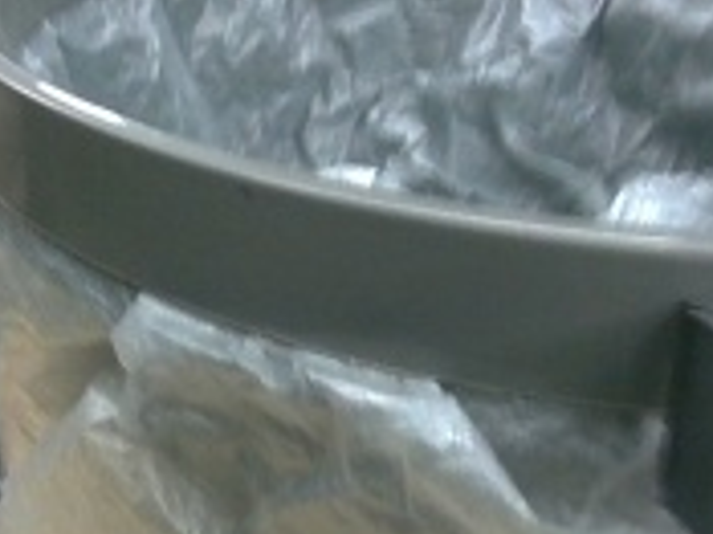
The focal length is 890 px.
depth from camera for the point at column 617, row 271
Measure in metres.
0.100
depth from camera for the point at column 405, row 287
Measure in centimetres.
10.1
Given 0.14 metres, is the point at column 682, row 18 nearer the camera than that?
Nope.
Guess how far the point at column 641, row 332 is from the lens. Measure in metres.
0.102
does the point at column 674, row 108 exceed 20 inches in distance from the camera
Nope.
